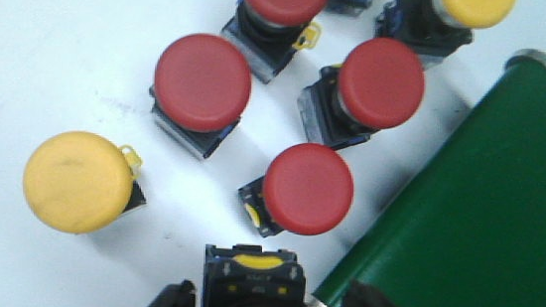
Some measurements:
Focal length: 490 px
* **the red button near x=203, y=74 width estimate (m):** 0.038
